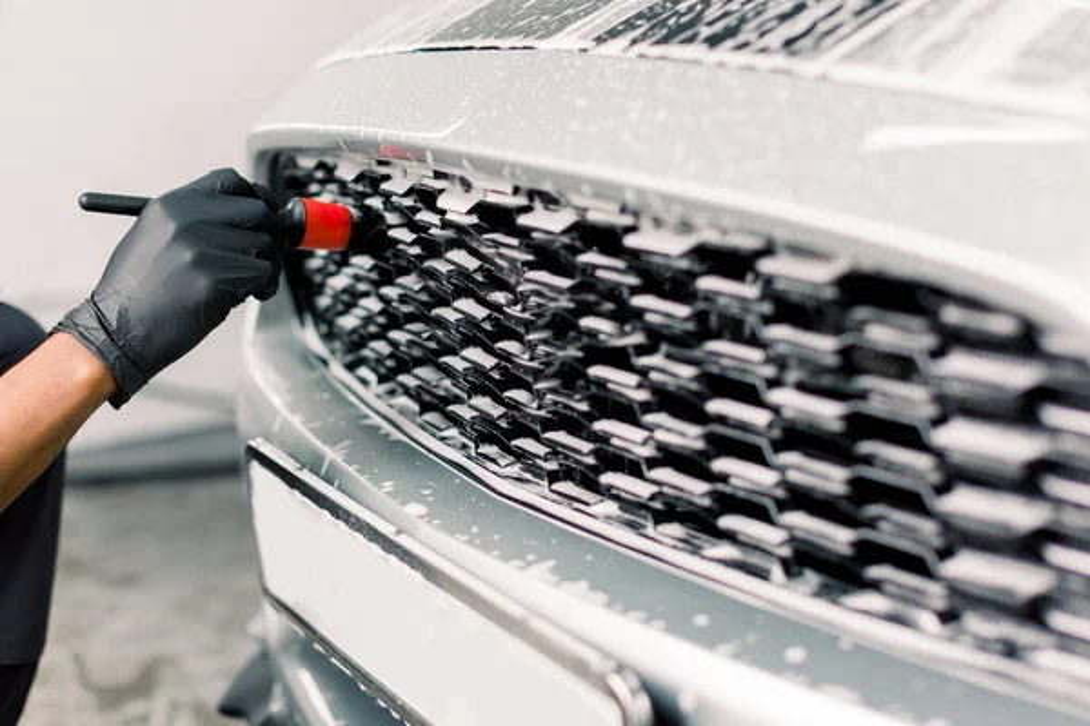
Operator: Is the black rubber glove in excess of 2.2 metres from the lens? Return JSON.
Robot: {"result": false}
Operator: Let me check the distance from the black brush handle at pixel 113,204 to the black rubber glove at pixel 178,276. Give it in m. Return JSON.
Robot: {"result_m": 0.072}
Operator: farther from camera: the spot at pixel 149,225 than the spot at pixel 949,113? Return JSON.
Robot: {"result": true}
